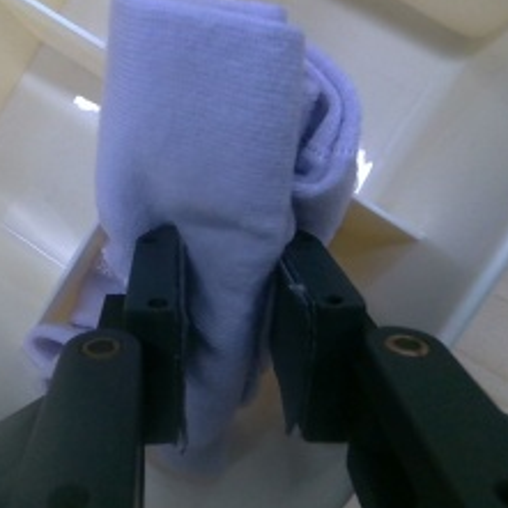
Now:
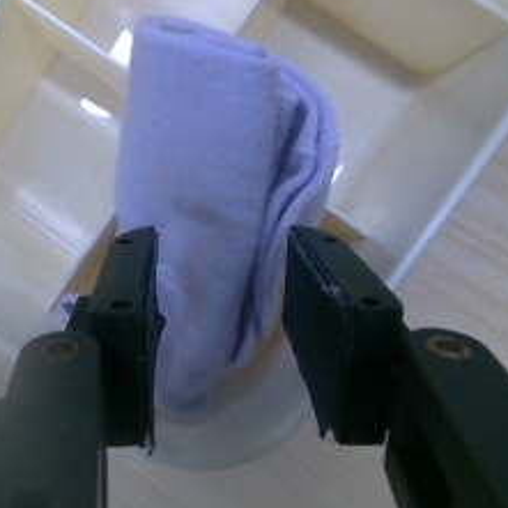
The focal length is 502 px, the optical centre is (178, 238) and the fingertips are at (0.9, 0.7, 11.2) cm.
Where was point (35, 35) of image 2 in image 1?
[9, 21]
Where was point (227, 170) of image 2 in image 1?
[247, 170]
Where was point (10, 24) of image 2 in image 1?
out of view
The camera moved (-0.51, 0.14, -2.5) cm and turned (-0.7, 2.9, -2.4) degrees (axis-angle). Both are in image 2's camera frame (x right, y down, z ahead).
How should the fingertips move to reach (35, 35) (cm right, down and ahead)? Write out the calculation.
In image 1: (9, 21)
Lens distortion: small
Corrected for the turn = (9, 21) rotated by (0.7, -2.9, 2.4) degrees = (-11, 2)
Disparity in x = -11 - 35 = -46 px
Pixels from centre = -11 - 178 = -189 px
Depth = (focal length * move right - pixels from centre * move ahead) / disparity = (502 * (-0.51) - (-189) * (-2.5)) / (-46) = (-256.02 - 472.5) / (-46) = -728.52 / (-46) = 15.8 cm
Right of the camera = (x - centre x) * depth / focal length = (35 - 178) * 15.8 / 502 = -4.5 cm
Down from the camera = (y - centre y) * depth / focal length = (35 - 238) * 15.8 / 502 = -6.4 cm
From the fingertips = (right, down, depth) - fingertips = (-4.5, -6.4, 15.8) - (0.9, 0.7, 11.2) = (-5.4, -7.1, 4.6) cm
Would the fingertips close on that exact spot? no
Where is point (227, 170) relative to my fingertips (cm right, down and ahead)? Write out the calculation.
In image 1: (247, 170)
Lens distortion: small
Corrected for the turn = (247, 170) rotated by (0.7, -2.9, 2.4) degrees = (224, 167)
Disparity in x = 224 - 227 = -3 px, too small to triangulate
Depth by eye ≈ 9.2 cm
Right of the camera = (x - centre x) * depth / focal length = (227 - 178) * 9.2 / 502 = 0.9 cm
Down from the camera = (y - centre y) * depth / focal length = (170 - 238) * 9.2 / 502 = -1.2 cm
From the fingertips = (right, down, depth) - fingertips = (0.9, -1.2, 9.2) - (0.9, 0.7, 11.2) = (0.0, -1.9, -2.0) cm
Would the fingertips close on that exact spot? no
